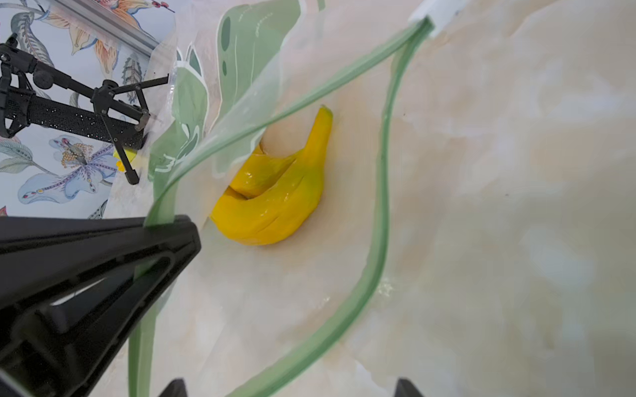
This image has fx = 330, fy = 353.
nearer item, the spot at [633, 383] vs the spot at [129, 67]: spot at [633, 383]
lens-to-spot at [480, 371] distance (centimetres): 13.2
3D distance between the spot at [566, 68] and the spot at [616, 386] (centimetres): 11.1
less depth (the spot at [315, 185] vs the spot at [632, 244]): spot at [632, 244]
the spot at [566, 68] depth from viewpoint (centimetres): 14.6
camera depth of the spot at [616, 386] (centimetres): 10.7
